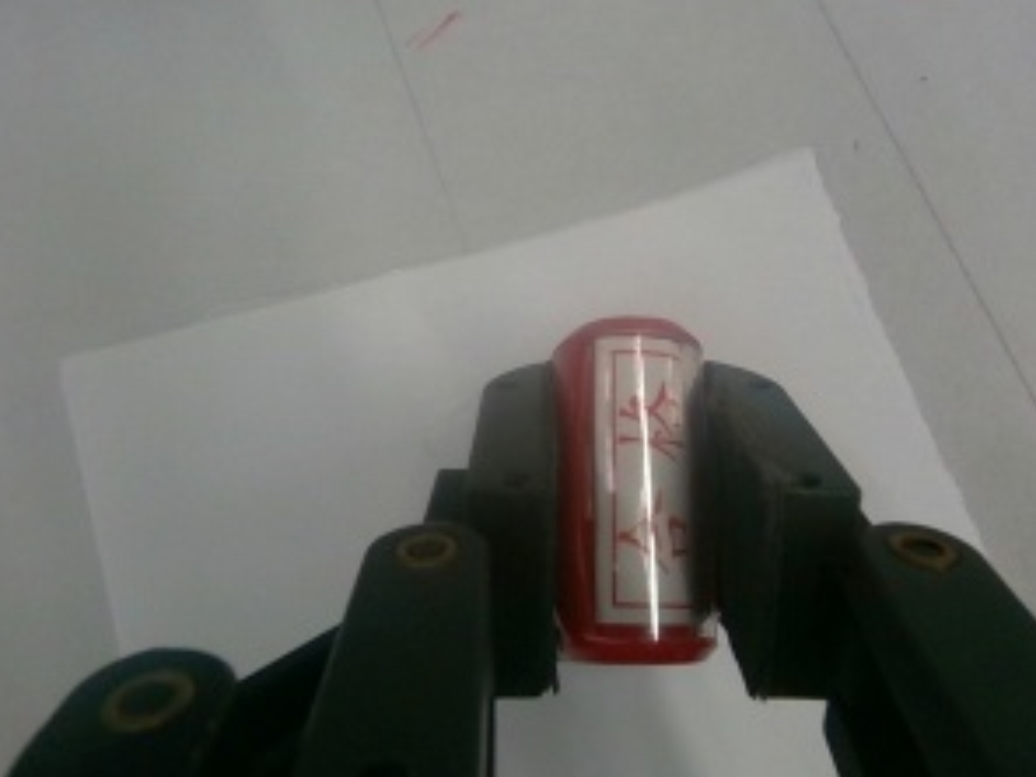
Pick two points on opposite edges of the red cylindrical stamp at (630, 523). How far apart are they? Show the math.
Physical size ≈ 4.2 cm
Edges: (620, 319), (637, 661)
Size in the image = sqrt((637 - 620)^2 + (661 - 319)^2) = 342 px
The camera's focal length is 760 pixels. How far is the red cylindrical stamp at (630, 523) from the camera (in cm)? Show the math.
Distance from the camera = focal length * physical size / size in the image = 760 * 4.2 / 342 = 9.3 cm
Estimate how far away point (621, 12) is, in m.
0.16
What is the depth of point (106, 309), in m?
0.14
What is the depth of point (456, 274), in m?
0.14
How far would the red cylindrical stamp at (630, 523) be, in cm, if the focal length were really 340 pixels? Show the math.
Distance from the camera = focal length * physical size / size in the image = 340 * 4.2 / 342 = 4.2 cm
